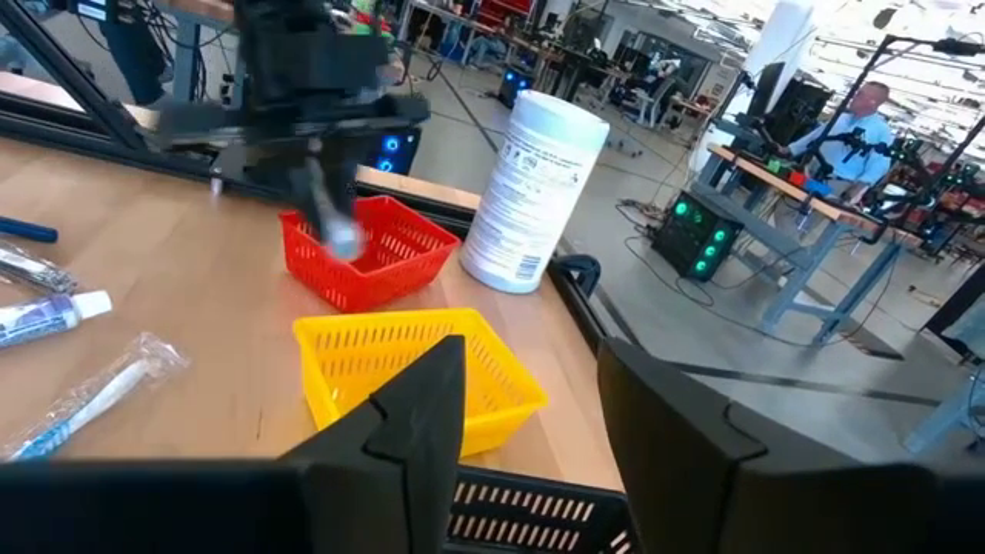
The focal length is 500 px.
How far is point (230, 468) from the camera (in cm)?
3.5
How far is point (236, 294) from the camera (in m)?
0.426
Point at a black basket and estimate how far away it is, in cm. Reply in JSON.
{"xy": [517, 514], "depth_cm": 30.0}
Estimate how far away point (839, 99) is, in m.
3.469
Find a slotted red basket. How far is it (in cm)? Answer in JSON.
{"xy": [360, 290], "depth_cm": 43.4}
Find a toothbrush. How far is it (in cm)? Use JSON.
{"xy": [39, 447], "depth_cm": 26.1}
